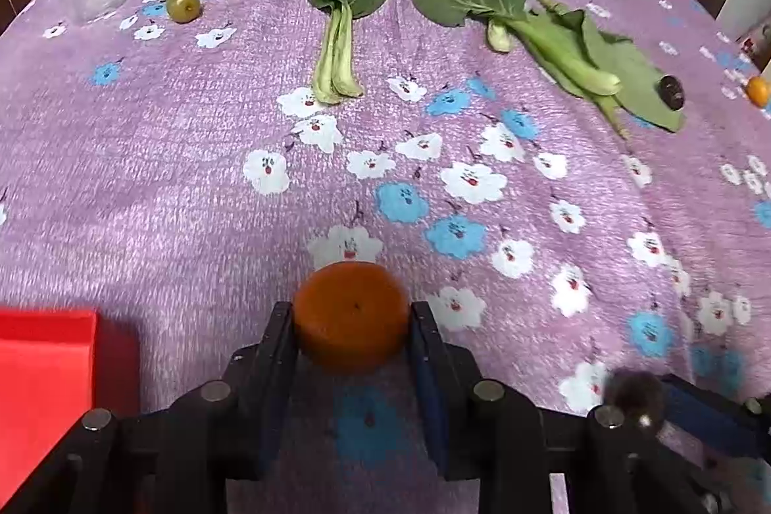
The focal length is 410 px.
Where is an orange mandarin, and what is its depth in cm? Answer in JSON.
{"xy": [352, 316], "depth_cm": 10.3}
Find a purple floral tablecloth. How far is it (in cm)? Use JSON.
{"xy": [157, 160], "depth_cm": 16.9}
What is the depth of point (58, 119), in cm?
18.5
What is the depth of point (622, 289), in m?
0.142
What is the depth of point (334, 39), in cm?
21.5
